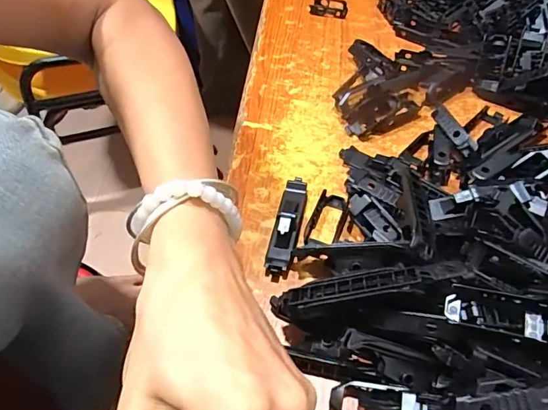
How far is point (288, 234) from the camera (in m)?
0.318
